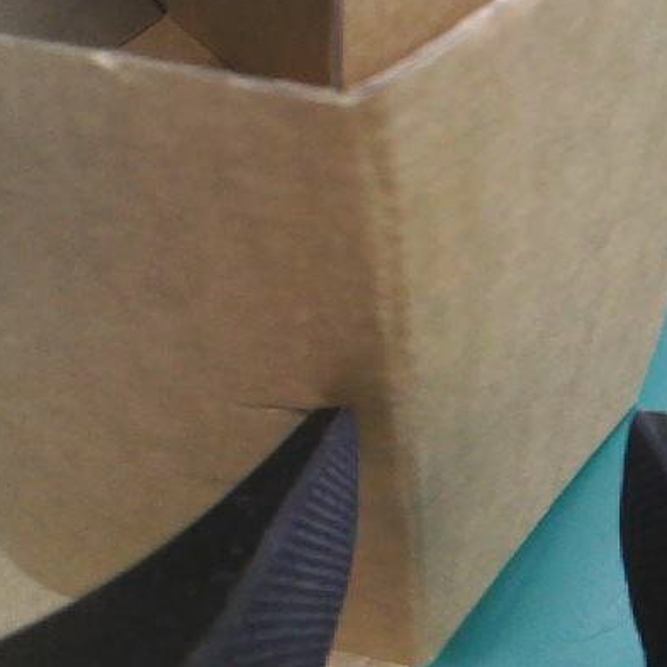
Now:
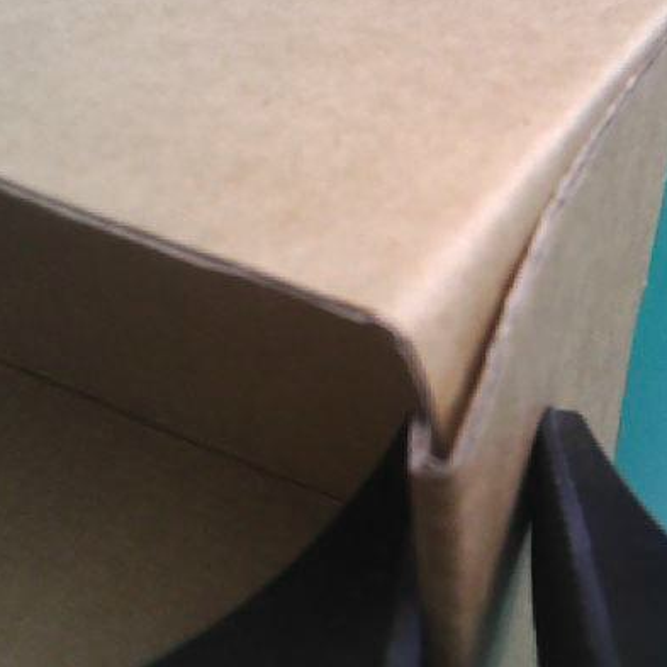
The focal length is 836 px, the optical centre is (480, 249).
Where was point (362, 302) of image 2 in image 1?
moved
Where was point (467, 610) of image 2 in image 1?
moved
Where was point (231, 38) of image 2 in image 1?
out of view
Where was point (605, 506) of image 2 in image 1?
on the gripper
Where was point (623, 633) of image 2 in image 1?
on the gripper
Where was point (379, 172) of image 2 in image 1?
out of view
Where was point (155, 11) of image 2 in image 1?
out of view
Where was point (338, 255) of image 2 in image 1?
out of view
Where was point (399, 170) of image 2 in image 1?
out of view
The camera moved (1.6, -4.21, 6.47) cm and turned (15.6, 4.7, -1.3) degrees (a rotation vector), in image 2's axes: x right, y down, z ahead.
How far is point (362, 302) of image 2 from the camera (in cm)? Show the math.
In image 1: it moved, so can't triangulate
Depth by eye ≈ 7.4 cm
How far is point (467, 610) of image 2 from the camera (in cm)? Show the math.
In image 1: it moved, so can't triangulate
Depth by eye ≈ 9.0 cm
